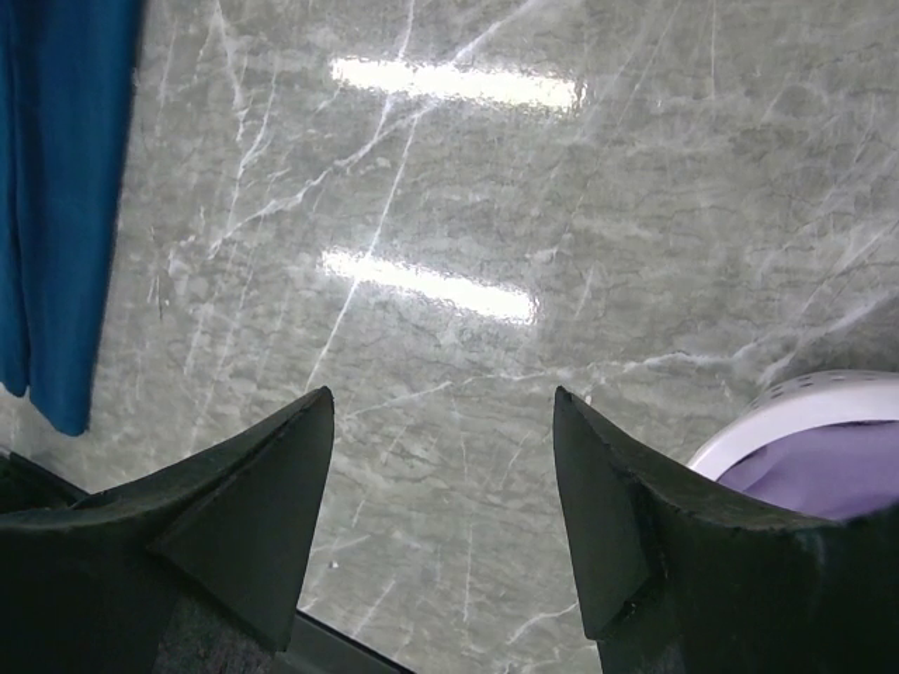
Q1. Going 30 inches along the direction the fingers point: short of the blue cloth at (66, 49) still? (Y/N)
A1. N.

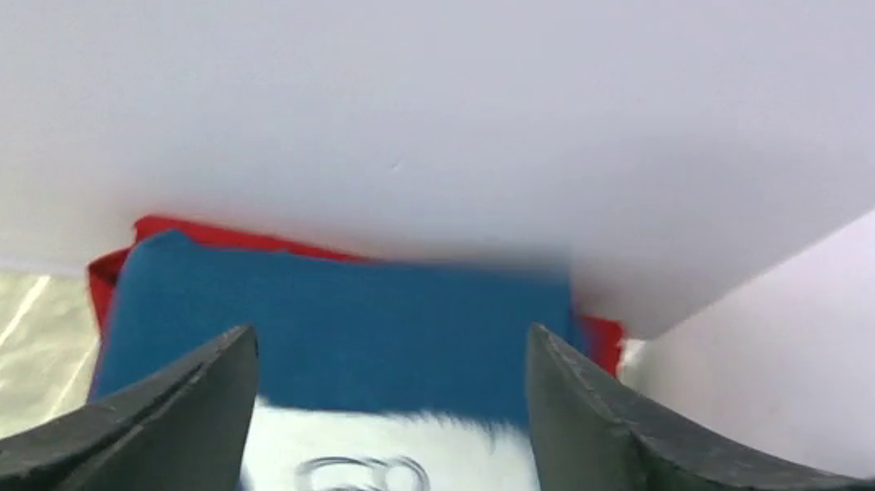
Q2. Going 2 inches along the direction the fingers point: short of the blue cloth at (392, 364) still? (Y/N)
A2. Y.

